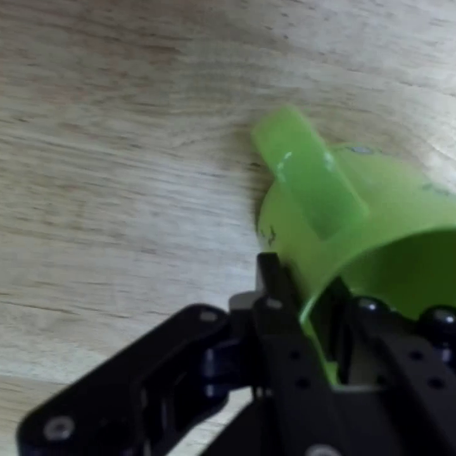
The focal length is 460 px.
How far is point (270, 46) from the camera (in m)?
0.198
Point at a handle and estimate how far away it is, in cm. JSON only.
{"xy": [334, 194], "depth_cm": 14.8}
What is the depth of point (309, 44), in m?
0.198
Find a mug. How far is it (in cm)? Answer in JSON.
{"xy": [363, 223], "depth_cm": 14.3}
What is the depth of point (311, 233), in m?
0.156
